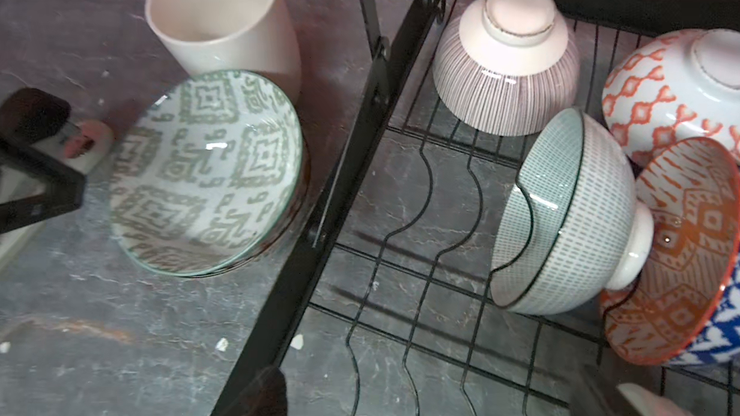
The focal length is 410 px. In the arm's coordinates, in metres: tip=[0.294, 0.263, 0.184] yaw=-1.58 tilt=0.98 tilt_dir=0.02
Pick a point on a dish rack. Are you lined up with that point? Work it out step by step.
Dish rack: at (476, 367)
Where the gripper would land, going straight down: (435, 398)
Offset right in the picture ≈ 0.024 m
Offset up in the picture ≈ 0.014 m
Picture right, in the arm's axes = (cos(yaw), sin(yaw)) = (cos(-1.58), sin(-1.58)) = (-0.009, -1.000)
Picture up, in the arm's axes = (-sin(yaw), cos(yaw)) = (1.000, -0.009)
Move = offset right × picture right + offset up × picture up = 0.024 × (-0.009, -1.000) + 0.014 × (1.000, -0.009) = (0.014, -0.024) m
New position = tip + move = (0.294, 0.263) + (0.014, -0.024) = (0.308, 0.239) m
Distance to move = √(0.014² + (-0.024)²) = 0.028 m
Lined up (within 0.02 m)? 0.028 ≥ 0.02, so no
